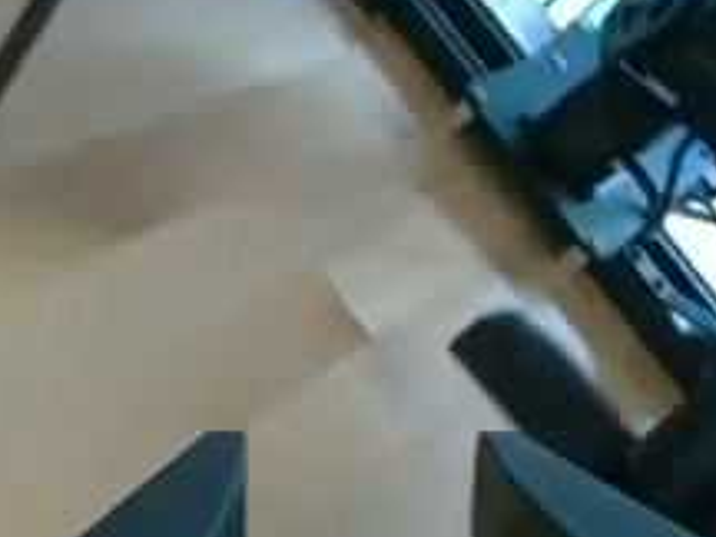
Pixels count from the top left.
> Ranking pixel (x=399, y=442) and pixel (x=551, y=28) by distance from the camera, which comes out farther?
Pixel (x=551, y=28) lies farther out.
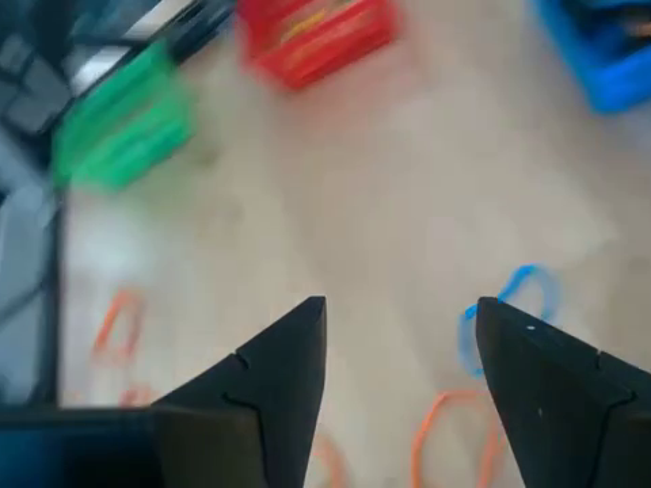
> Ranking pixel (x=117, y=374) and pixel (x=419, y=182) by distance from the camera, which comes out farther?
Pixel (x=117, y=374) lies farther out.
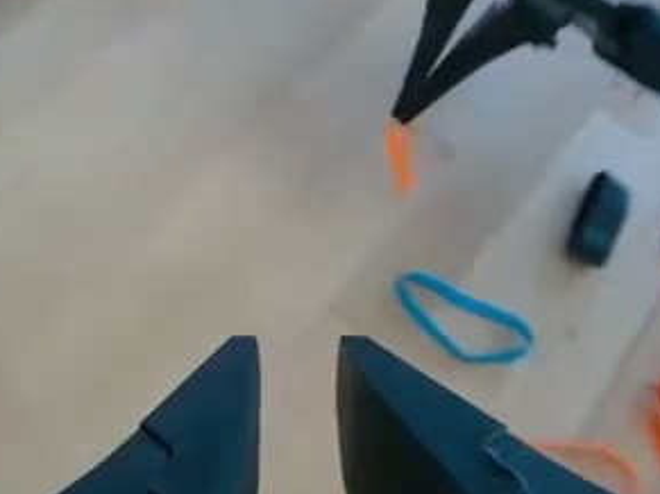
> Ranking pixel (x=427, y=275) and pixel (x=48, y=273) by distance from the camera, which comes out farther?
Pixel (x=427, y=275) lies farther out.
